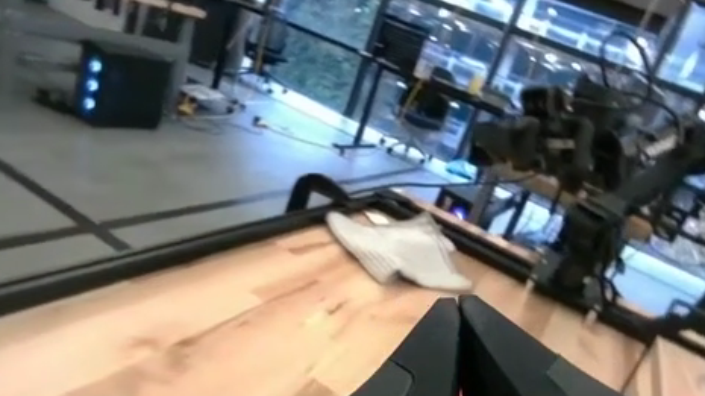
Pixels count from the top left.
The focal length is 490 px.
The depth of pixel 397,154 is seventeen feet.
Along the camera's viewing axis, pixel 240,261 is two feet out.
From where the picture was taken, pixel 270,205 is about ten feet away.
